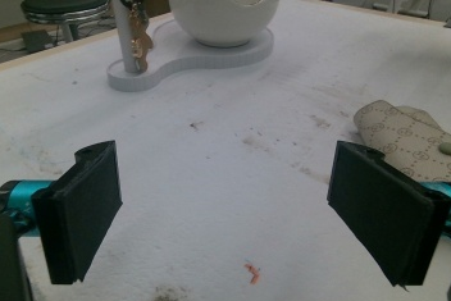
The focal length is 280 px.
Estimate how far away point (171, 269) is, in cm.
15.2
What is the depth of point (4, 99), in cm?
28.3
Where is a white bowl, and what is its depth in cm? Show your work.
Pixel: (223, 22)
Edges: (178, 23), (267, 23)
Span in the image = 267 - 178 = 89 px
Actual span ≈ 10.6 cm
Distance = focal length · actual span / span in the image = 280 · 10.6 / 89 = 33.3 cm
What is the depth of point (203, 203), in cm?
18.6
